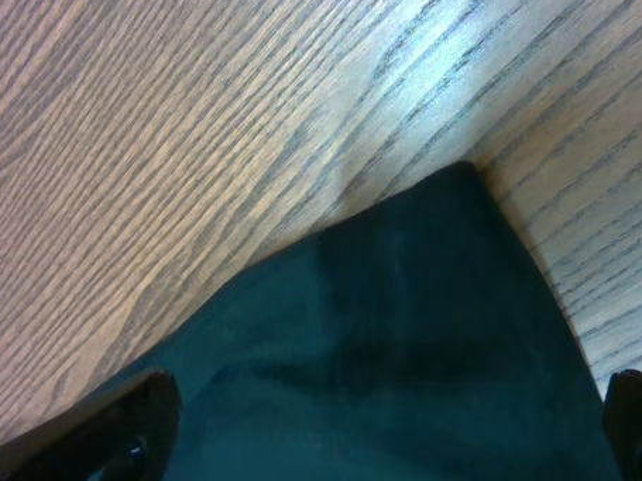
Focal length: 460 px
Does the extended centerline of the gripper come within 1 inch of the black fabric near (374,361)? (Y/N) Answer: N
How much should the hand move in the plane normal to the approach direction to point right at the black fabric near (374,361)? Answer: Left by 0.3 inches; down by 2.1 inches.
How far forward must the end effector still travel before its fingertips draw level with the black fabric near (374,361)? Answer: Approximately 2.8 inches.
